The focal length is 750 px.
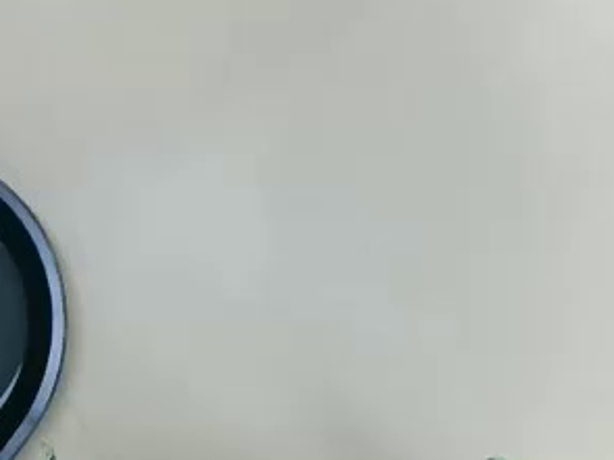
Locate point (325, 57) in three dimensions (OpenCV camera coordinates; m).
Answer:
(0.007, -0.064, 0.278)

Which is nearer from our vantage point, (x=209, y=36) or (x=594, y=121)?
(x=209, y=36)

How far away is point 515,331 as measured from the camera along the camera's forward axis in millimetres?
269

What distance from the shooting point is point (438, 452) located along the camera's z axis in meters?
0.254

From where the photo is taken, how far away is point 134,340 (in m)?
0.242

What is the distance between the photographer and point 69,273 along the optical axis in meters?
0.243

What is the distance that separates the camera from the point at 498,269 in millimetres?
273

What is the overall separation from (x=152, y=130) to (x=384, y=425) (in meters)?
0.130

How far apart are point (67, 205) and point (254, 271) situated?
6.8 cm

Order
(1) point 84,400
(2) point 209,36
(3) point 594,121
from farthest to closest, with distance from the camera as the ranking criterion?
(3) point 594,121, (2) point 209,36, (1) point 84,400

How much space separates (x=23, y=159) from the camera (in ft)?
0.814

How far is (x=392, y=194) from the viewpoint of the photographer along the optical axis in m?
0.271

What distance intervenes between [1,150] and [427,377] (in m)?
0.169

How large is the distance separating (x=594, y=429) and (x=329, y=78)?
0.166 meters

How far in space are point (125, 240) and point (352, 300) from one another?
0.080 m

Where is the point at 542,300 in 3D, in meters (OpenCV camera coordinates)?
(0.088, 0.026, 0.274)

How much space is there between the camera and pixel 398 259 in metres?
0.266

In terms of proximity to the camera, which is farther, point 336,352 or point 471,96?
point 471,96

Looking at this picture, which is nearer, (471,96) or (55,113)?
(55,113)

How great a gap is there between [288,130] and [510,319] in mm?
106

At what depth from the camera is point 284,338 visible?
25.2 centimetres

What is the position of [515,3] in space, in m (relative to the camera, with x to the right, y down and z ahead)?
(0.088, -0.096, 0.301)

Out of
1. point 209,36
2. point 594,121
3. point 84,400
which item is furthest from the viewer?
point 594,121
